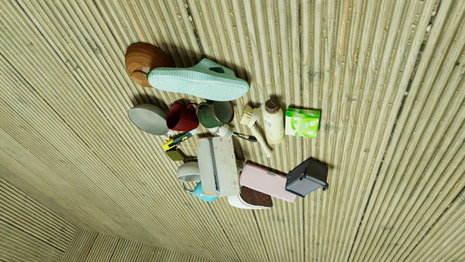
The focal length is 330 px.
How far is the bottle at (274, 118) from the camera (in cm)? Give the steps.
Opposite edges: (270, 98), (277, 144)
Actual size across the view: about 13.5 cm
Size in pixels = sqrt((277 - 270)^2 + (144 - 98)^2) = 47 px
Distance = focal length * actual size / size in pixels = 330 * 13.5 / 47 = 94.8 cm
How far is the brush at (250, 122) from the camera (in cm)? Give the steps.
Opposite edges: (252, 108), (267, 157)
Actual size across the view: about 16.4 cm
Size in pixels = sqrt((267 - 252)^2 + (157 - 108)^2) = 51 px
Distance = focal length * actual size / size in pixels = 330 * 16.4 / 51 = 106.1 cm
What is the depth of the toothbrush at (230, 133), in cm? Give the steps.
Opposite edges: (208, 128), (256, 141)
Actual size across the view: about 16.9 cm
Size in pixels = sqrt((256 - 208)^2 + (141 - 128)^2) = 50 px
Distance = focal length * actual size / size in pixels = 330 * 16.9 / 50 = 111.5 cm
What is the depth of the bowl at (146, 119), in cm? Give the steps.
Opposite edges: (129, 109), (169, 129)
Actual size across the view: about 15.2 cm
Size in pixels = sqrt((169 - 129)^2 + (129 - 109)^2) = 45 px
Distance = focal length * actual size / size in pixels = 330 * 15.2 / 45 = 111.5 cm
